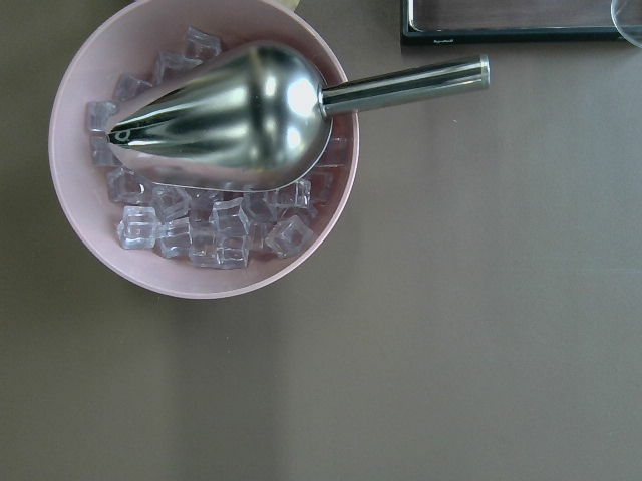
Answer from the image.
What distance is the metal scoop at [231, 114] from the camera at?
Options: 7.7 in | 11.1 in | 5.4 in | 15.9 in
11.1 in
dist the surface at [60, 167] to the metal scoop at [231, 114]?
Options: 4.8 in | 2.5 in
4.8 in
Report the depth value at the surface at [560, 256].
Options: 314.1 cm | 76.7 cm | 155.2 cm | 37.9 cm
37.9 cm
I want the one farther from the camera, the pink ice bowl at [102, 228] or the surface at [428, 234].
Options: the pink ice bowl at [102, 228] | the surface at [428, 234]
the surface at [428, 234]
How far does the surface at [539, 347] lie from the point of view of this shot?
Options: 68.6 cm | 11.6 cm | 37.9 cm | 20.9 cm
37.9 cm
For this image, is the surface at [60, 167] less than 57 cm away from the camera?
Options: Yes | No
Yes
